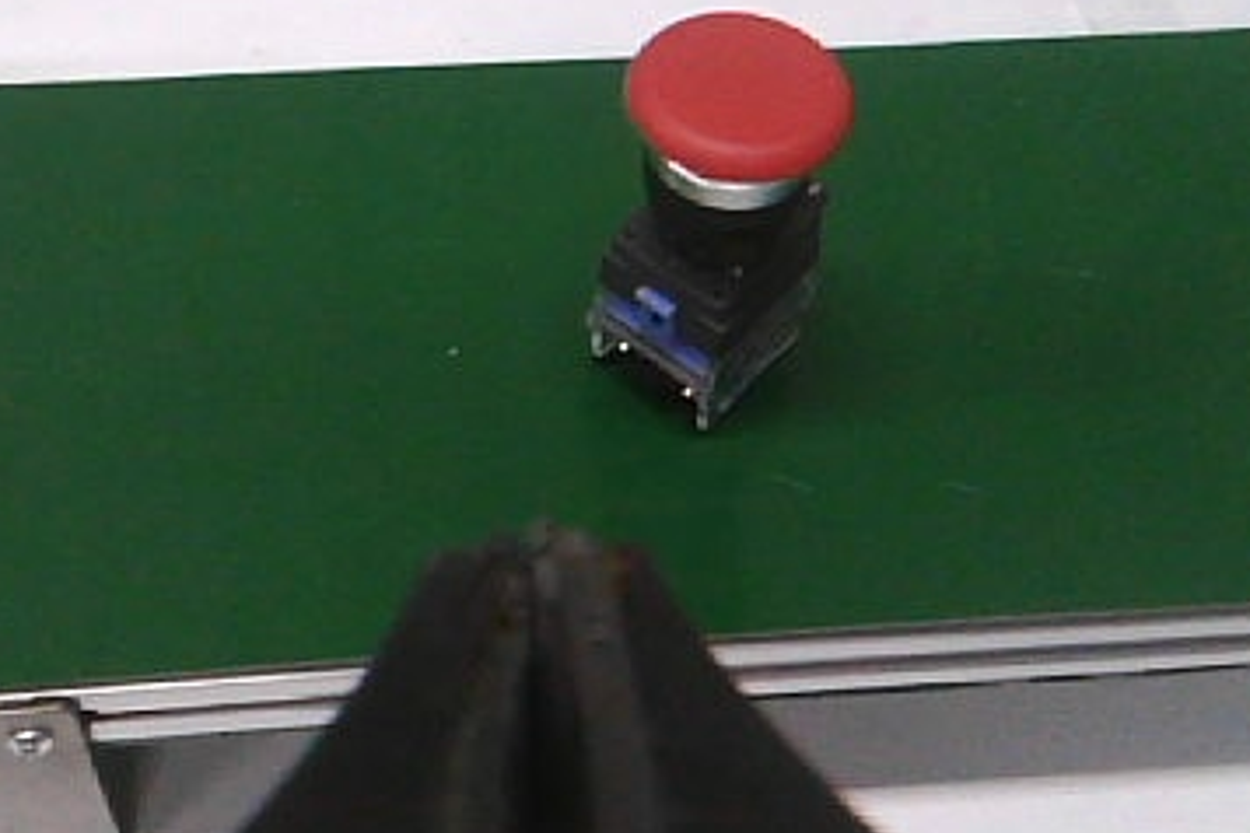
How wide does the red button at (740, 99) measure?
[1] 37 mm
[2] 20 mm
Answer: [1] 37 mm
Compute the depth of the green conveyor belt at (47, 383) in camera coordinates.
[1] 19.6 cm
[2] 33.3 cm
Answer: [2] 33.3 cm
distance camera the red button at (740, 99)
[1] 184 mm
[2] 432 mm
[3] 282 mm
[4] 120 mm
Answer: [3] 282 mm
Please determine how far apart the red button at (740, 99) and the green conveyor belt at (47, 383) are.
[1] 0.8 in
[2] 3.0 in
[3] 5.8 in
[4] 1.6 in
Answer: [3] 5.8 in
